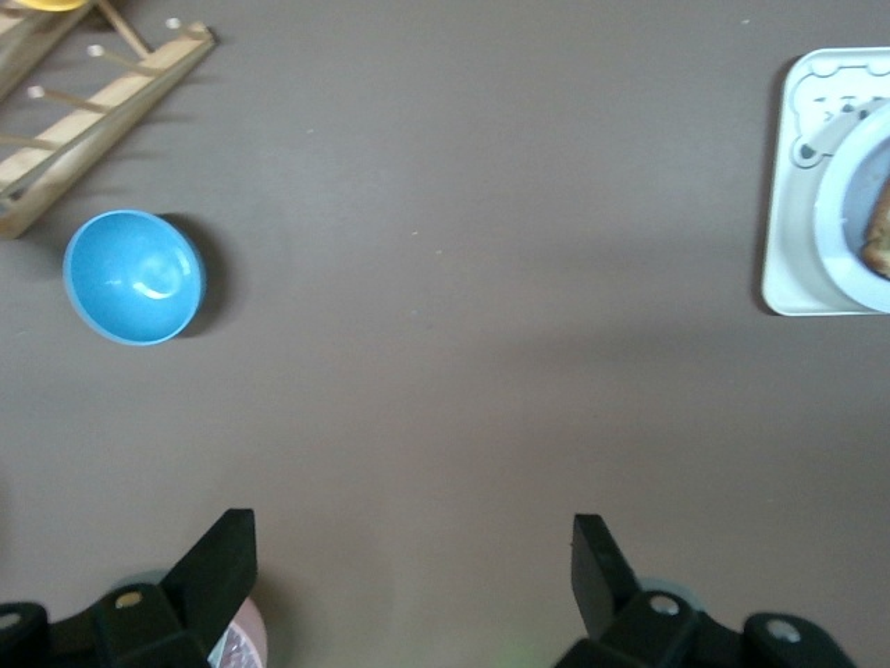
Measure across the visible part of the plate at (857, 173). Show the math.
Real span ≈ 17.2 cm
Edges: (851, 130), (851, 298)
Span in pixels = 298 - 130 = 168 px
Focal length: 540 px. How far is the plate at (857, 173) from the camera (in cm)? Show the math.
Depth = focal length × real span / span in pixels = 540 × 17.2 / 168 = 55.3 cm
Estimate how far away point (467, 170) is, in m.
0.56
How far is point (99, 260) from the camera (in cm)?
55.3
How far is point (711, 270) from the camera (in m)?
0.58
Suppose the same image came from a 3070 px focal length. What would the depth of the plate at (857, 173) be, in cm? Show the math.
Depth = focal length × real span / span in pixels = 3070 × 17.2 / 168 = 314.3 cm
